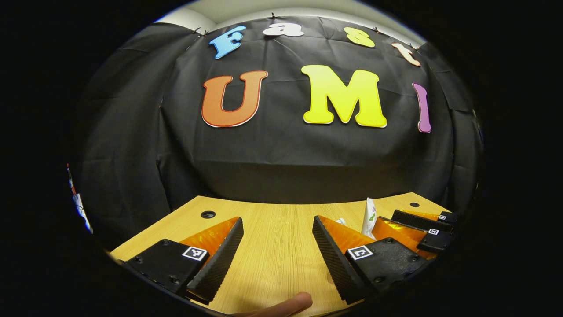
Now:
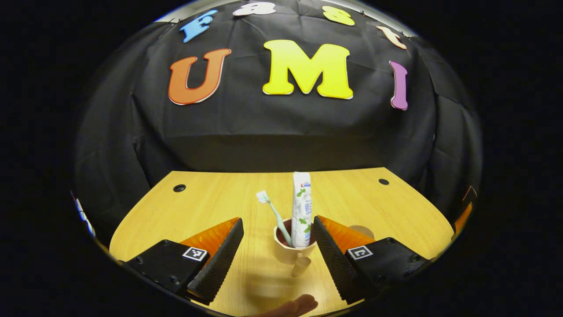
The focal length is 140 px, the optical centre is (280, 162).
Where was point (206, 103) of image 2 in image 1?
[244, 127]
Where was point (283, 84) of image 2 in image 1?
[324, 113]
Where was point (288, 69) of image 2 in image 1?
[327, 97]
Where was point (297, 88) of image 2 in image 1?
[337, 117]
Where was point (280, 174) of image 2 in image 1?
[318, 205]
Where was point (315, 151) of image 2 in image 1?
[353, 182]
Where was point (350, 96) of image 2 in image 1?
[384, 124]
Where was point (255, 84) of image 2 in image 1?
[295, 111]
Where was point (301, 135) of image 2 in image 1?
[341, 166]
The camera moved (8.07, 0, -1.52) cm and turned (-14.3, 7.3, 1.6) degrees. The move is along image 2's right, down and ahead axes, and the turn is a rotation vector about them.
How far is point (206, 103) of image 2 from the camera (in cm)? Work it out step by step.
In image 1: (244, 127)
Lens distortion: too large to triangulate
Depth by eye ~ 43.1 cm
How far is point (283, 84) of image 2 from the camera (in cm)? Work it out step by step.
In image 1: (324, 113)
Lens distortion: too large to triangulate
Depth by eye ~ 42.5 cm
